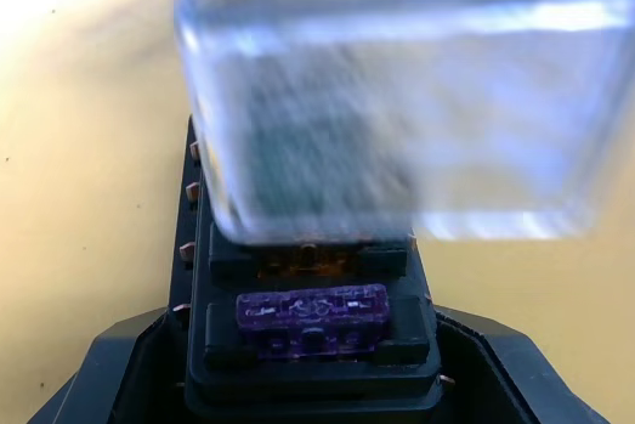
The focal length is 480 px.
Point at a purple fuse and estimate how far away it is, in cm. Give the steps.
Position in the image: (341, 321)
Endpoints: (240, 327), (388, 318)
Size in the image = sqrt((388 - 240)^2 + (327 - 318)^2) = 148 px
Actual size ≈ 2.1 cm
Distance = focal length * actual size / size in the image = 480 * 2.1 / 148 = 6.8 cm
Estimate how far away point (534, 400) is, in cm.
6.1
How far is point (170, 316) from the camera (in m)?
0.086
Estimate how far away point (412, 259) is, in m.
0.078
